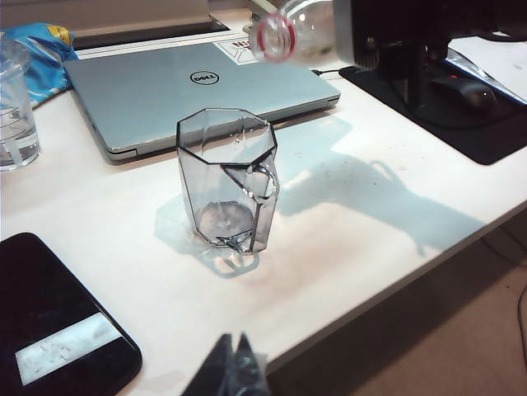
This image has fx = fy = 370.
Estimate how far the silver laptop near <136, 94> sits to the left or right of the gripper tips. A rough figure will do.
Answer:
16 centimetres to the left
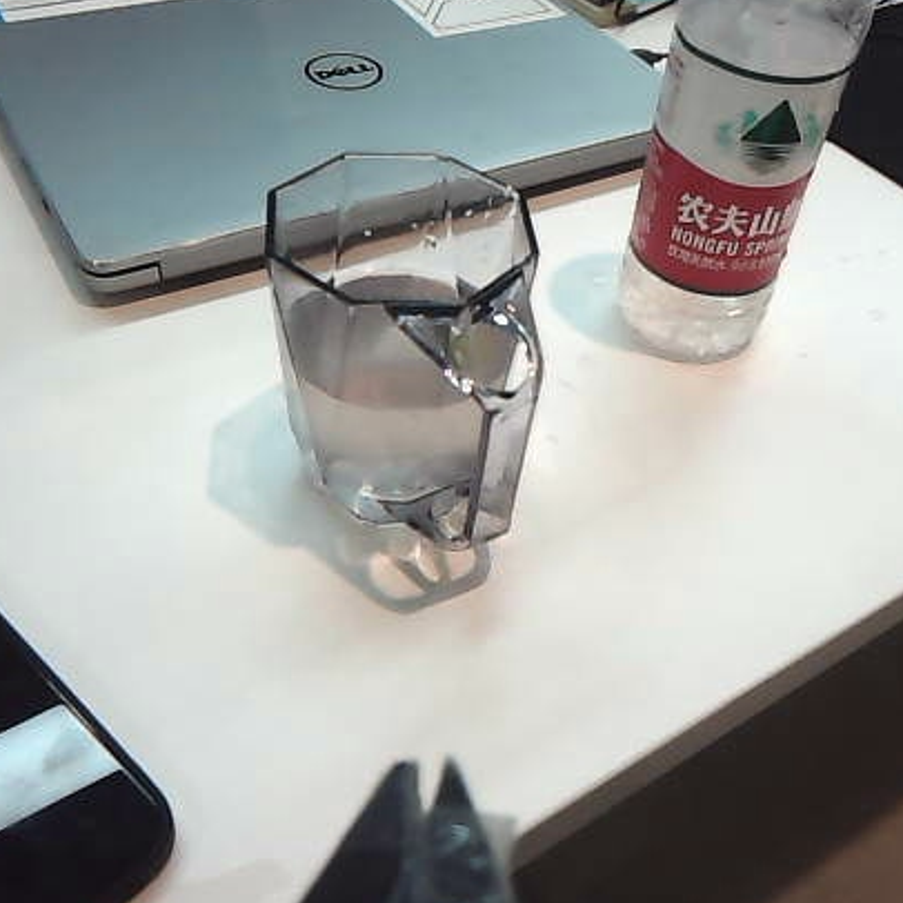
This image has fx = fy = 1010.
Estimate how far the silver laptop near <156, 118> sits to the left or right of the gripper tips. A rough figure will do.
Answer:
17 centimetres to the left
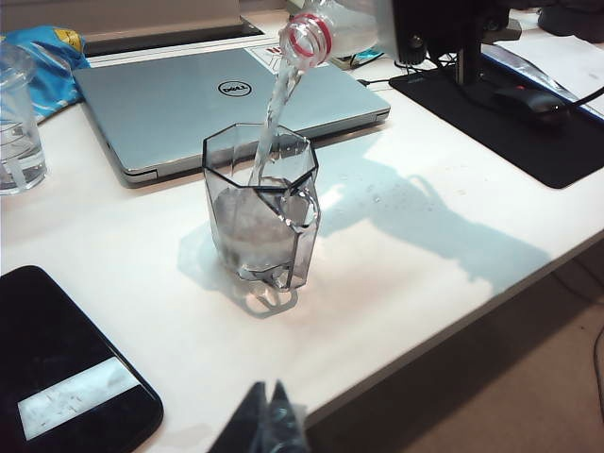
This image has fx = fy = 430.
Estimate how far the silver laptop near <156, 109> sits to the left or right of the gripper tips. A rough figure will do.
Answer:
16 centimetres to the left
